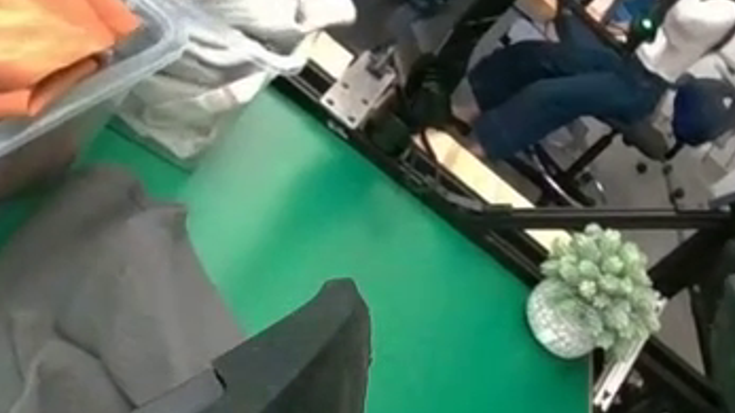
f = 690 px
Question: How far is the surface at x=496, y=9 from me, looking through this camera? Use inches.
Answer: That's 26.7 in.

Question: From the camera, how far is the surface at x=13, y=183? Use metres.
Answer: It's about 0.487 m away.

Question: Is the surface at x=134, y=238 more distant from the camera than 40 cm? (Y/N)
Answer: Y

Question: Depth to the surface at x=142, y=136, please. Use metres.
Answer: The surface at x=142, y=136 sits about 0.646 m away.

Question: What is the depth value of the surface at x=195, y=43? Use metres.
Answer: Maybe 0.571 m.

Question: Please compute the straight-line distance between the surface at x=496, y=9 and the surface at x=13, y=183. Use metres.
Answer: Estimated: 0.446 m.

